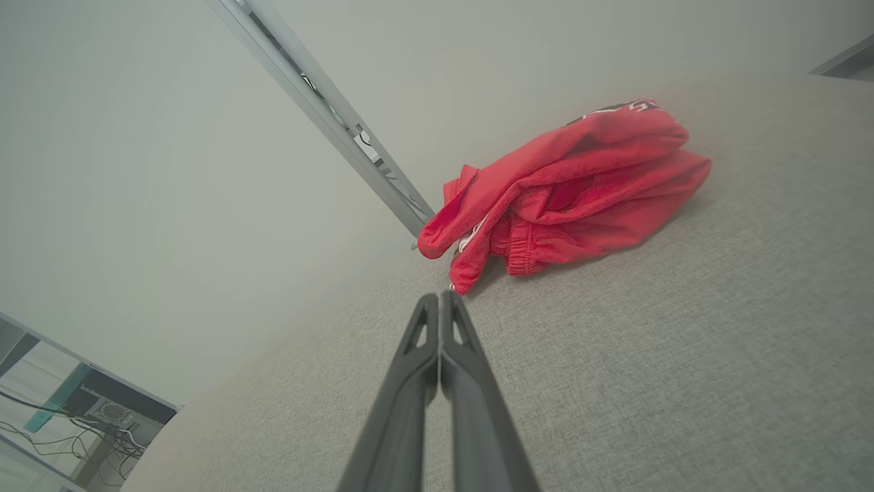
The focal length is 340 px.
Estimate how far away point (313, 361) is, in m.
0.396
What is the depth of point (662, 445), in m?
0.144
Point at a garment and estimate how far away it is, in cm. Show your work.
Position in the image: (569, 200)
Opposite edges: (426, 256), (681, 150)
Size in the image = sqrt((681 - 426)**2 + (256 - 150)**2) = 276 px
Physical size ~ 19.5 cm
Distance = focal length * physical size / size in the image = 340 * 19.5 / 276 = 24.0 cm
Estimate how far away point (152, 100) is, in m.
0.603
